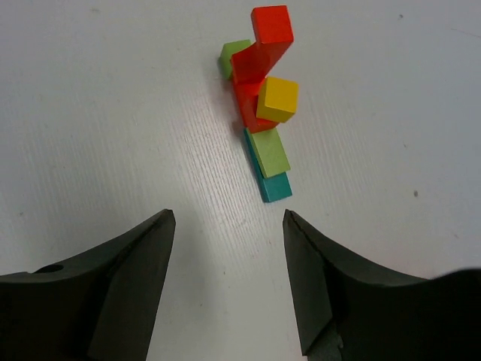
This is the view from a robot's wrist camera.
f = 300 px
- need width of the yellow cube at (278, 94)
1. 29 millimeters 2. 59 millimeters 3. 14 millimeters
- 1. 29 millimeters
- How far is the yellow cube at (278, 94) from me, looking through this camera?
1. 218 millimeters 2. 104 millimeters 3. 49 millimeters
- 1. 218 millimeters
- distance the teal block at (274, 187) and the yellow cube at (278, 94)
1. 92 millimeters 2. 52 millimeters 3. 283 millimeters 4. 161 millimeters
- 1. 92 millimeters
